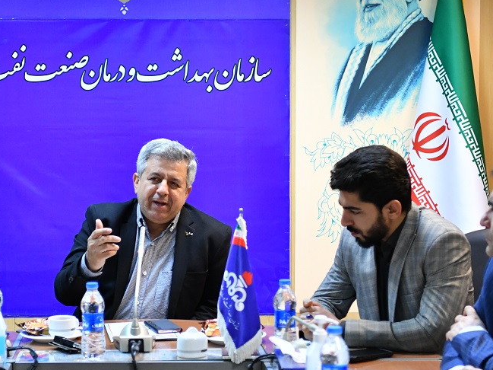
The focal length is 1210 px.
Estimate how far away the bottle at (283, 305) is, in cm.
345.2
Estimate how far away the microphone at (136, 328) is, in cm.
345.1
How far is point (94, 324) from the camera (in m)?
3.297
